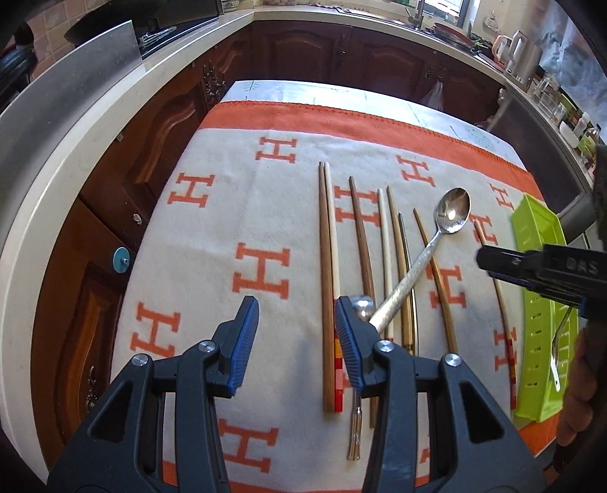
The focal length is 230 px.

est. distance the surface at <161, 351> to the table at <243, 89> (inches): 15.8
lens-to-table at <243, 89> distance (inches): 13.5
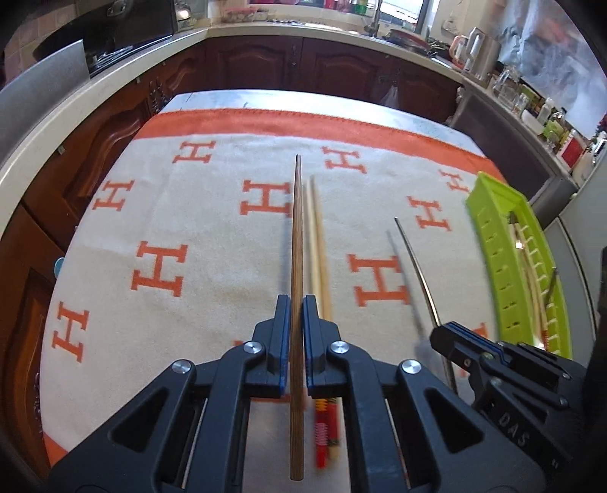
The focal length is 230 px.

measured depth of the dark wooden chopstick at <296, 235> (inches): 7.2
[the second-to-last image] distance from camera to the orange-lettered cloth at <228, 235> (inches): 7.9
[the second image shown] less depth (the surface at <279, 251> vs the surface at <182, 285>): surface at <182, 285>
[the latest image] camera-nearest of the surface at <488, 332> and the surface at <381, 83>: surface at <488, 332>
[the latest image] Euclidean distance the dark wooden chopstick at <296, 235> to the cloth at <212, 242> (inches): 2.6
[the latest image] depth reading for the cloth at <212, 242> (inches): 6.9
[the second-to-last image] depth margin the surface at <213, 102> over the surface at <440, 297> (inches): 10.6
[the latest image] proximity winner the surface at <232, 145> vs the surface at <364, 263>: surface at <364, 263>
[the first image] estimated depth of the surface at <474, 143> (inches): 12.9
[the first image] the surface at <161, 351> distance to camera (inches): 5.9
